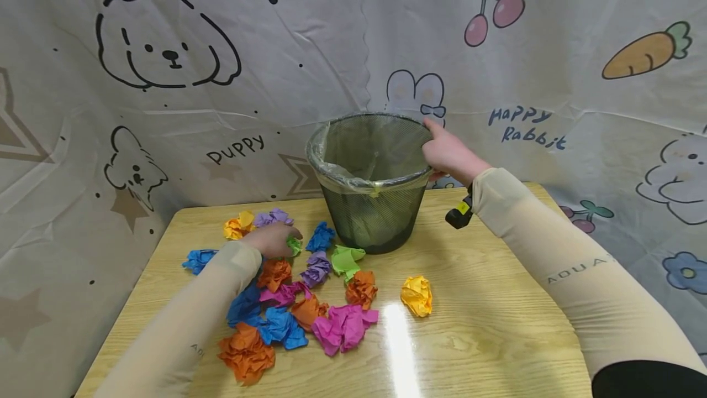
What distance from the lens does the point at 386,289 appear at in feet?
1.826

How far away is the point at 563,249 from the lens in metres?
0.293

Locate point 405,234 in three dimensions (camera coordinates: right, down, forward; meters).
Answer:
(0.105, 0.090, 0.635)

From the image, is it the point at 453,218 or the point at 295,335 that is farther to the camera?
the point at 295,335

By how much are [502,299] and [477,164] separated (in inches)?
13.17

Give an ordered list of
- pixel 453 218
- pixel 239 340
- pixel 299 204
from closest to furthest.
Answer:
pixel 453 218
pixel 239 340
pixel 299 204

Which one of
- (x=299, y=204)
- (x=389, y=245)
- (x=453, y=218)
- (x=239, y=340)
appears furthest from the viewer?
(x=299, y=204)

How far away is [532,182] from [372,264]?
1.700ft

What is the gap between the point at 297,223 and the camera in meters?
0.704

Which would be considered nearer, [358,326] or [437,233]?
[358,326]

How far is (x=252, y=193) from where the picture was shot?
2.408 ft

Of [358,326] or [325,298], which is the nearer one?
[358,326]

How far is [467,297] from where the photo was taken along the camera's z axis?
21.34 inches

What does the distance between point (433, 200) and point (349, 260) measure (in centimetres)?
29.4

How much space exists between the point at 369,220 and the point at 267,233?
0.623ft

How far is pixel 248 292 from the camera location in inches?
20.19

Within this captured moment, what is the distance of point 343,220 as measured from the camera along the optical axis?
53.9 cm

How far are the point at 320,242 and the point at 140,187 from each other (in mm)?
483

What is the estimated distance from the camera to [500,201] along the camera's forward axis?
0.340 meters

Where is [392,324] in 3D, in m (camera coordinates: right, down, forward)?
(0.060, 0.257, 0.507)

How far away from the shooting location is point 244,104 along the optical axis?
537 millimetres

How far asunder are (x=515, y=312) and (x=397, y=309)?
0.727 feet

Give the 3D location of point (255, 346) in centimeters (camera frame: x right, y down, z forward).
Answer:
(-17.9, 28.1, 47.2)
